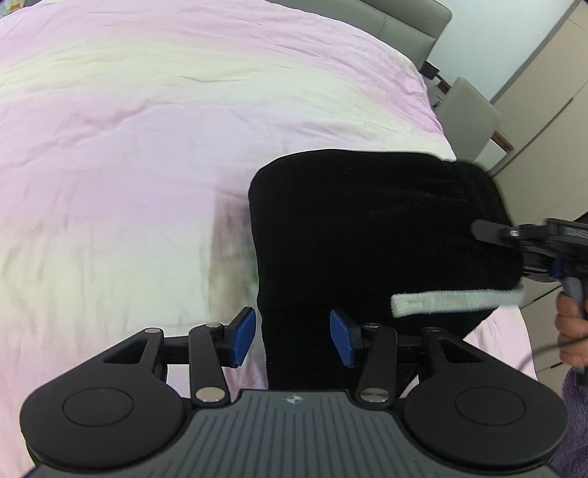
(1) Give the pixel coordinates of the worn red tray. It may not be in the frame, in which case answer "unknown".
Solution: unknown
(2) Can the camera see the pink bed right now? Answer yes or no.
Solution: yes
